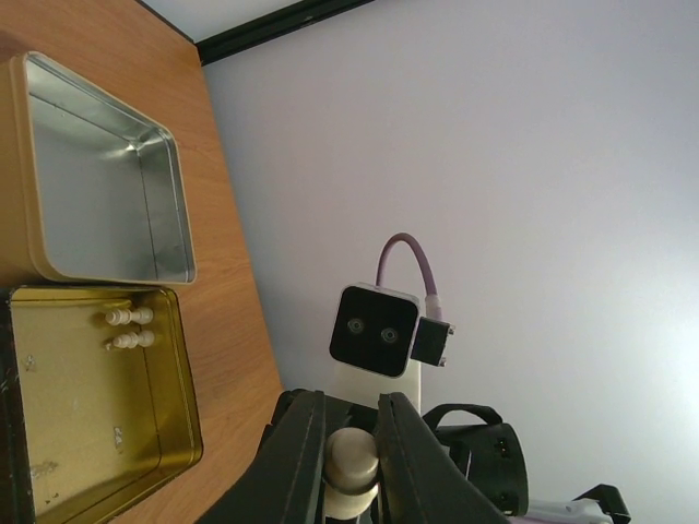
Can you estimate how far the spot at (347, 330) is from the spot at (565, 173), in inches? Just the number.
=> 23.5
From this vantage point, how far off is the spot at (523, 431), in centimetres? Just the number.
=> 71.5
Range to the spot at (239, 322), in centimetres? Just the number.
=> 64.3
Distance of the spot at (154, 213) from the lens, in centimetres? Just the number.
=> 48.6
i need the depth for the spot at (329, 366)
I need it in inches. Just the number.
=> 30.7
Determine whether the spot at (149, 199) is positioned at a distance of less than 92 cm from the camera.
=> yes
